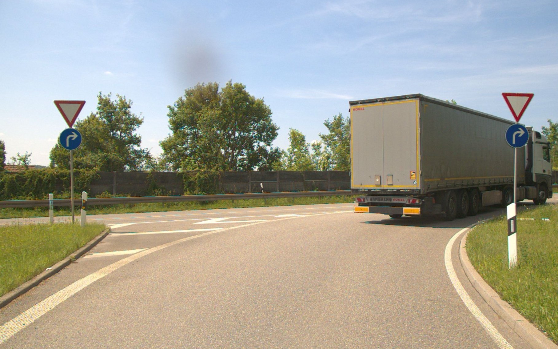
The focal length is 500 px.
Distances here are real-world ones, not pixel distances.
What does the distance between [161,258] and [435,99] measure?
35.0 feet

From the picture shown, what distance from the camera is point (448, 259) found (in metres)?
9.15

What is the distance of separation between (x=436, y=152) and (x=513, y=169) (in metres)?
10.4

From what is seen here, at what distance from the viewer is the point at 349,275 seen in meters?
7.67

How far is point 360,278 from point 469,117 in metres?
13.5

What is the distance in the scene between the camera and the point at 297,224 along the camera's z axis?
1630 centimetres

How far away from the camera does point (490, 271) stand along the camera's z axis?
7144 millimetres

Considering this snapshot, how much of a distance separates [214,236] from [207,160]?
3063 centimetres

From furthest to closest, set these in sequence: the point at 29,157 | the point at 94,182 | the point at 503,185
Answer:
the point at 29,157 > the point at 94,182 > the point at 503,185

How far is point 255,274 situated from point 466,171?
499 inches

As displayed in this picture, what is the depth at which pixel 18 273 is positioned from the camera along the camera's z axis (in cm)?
672

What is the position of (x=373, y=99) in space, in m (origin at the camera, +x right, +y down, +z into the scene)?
(3.07, -2.30, 16.02)

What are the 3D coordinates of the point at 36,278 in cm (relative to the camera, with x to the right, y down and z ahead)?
(-335, 137, 697)

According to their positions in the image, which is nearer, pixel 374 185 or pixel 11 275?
pixel 11 275

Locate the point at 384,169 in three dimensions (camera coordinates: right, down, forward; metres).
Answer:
(3.37, -0.15, 15.74)

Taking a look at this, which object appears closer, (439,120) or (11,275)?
(11,275)

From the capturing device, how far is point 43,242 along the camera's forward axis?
31.4 feet

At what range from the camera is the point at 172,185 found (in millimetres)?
28258

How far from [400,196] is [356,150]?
119 inches

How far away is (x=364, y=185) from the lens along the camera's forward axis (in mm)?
16243

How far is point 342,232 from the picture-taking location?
45.1ft

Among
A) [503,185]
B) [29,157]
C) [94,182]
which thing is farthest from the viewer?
[29,157]
